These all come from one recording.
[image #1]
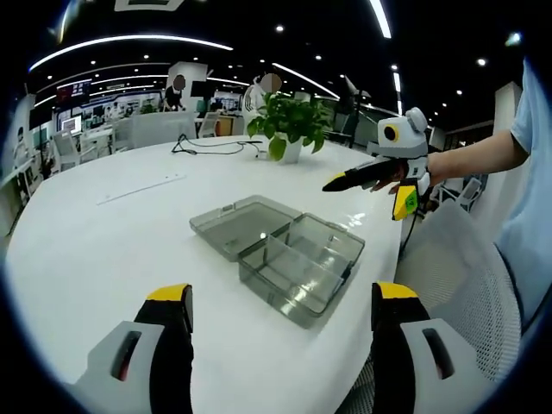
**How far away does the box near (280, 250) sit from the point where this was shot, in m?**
about 0.236 m

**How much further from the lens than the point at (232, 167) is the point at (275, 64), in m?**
about 3.316 m

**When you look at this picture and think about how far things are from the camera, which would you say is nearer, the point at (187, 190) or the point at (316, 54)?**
the point at (187, 190)

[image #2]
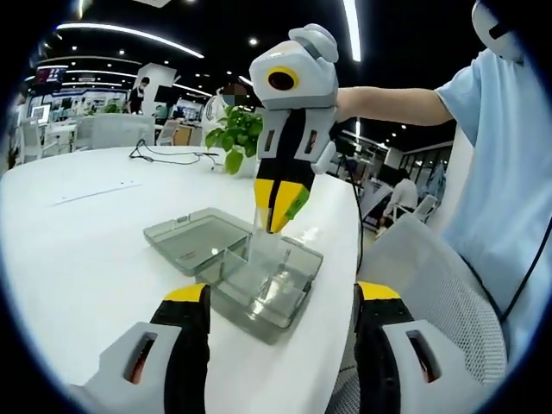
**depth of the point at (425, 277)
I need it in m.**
about 0.199 m

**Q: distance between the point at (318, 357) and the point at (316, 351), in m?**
about 0.010 m

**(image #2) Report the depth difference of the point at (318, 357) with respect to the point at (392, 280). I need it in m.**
about -0.110 m

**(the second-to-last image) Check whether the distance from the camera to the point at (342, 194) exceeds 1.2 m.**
no

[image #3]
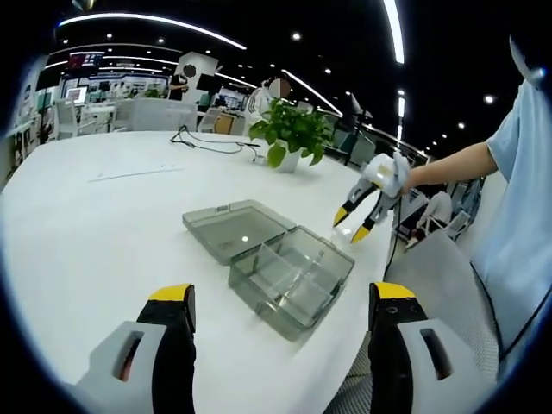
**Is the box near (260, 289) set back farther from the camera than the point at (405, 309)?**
yes

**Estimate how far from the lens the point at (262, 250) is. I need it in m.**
about 0.230 m

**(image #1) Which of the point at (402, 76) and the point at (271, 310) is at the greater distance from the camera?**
the point at (402, 76)

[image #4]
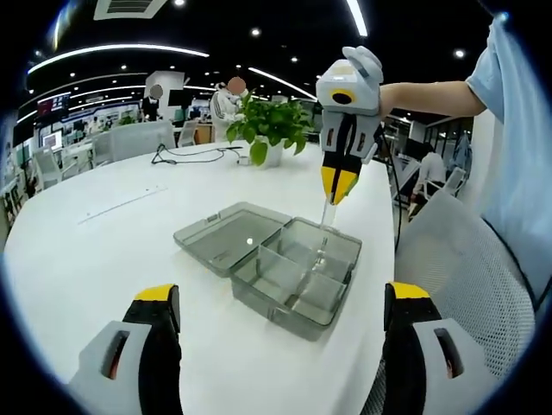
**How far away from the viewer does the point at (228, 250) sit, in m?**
about 0.226 m

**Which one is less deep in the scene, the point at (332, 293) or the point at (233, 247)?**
the point at (332, 293)

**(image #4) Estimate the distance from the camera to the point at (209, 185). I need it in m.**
about 0.485 m

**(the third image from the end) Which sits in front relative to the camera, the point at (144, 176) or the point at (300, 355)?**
the point at (300, 355)

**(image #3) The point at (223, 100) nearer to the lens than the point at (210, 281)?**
no

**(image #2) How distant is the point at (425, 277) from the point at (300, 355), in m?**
about 0.214 m

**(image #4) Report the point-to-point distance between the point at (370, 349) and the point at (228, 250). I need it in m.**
about 0.214 m

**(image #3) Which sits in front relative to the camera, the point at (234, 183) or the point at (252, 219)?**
the point at (252, 219)

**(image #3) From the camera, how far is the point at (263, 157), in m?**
about 0.775 m

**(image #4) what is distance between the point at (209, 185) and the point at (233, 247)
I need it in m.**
about 0.307 m

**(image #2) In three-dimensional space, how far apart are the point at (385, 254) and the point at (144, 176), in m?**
about 0.672 m

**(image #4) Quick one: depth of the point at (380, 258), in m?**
about 0.286 m

